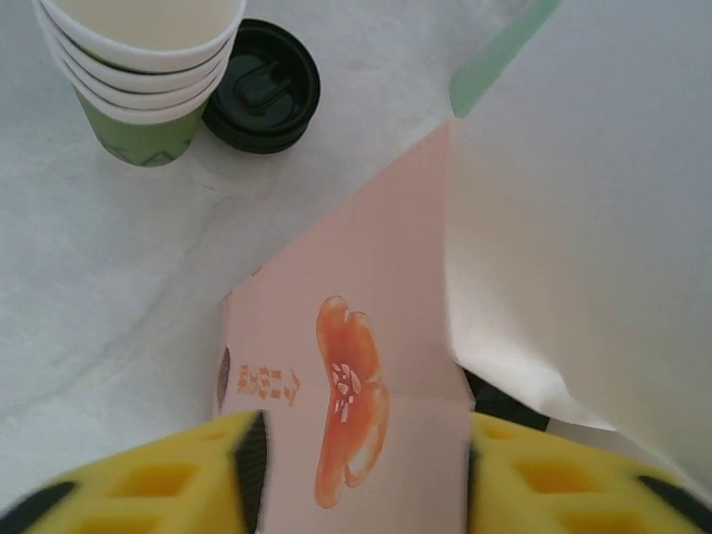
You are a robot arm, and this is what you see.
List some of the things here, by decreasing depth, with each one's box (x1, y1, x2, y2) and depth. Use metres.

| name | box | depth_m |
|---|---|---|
| black plastic lid | [202, 19, 320, 154] | 0.331 |
| green paper cup | [76, 89, 207, 167] | 0.267 |
| green paper cup | [34, 0, 247, 73] | 0.182 |

